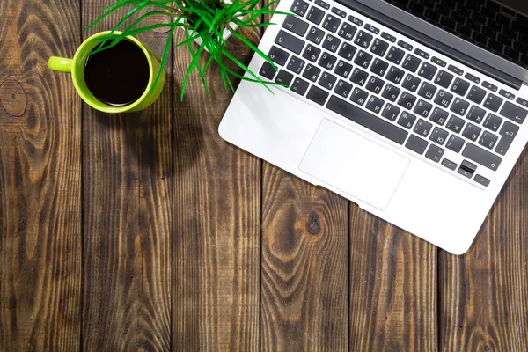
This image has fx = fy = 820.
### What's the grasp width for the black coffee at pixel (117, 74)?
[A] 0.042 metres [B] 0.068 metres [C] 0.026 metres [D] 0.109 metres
[B] 0.068 metres

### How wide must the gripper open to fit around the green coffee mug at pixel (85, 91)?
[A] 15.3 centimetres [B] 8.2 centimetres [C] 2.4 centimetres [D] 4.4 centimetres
[B] 8.2 centimetres

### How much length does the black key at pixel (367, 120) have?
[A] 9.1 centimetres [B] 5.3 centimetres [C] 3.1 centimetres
[A] 9.1 centimetres

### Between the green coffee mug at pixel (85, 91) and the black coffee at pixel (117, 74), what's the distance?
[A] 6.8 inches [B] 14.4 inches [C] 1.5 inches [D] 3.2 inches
[C] 1.5 inches

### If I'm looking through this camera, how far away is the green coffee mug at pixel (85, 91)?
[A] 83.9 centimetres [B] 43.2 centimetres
[A] 83.9 centimetres

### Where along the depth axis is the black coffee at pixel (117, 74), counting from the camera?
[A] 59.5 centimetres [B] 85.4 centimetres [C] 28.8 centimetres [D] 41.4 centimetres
[B] 85.4 centimetres

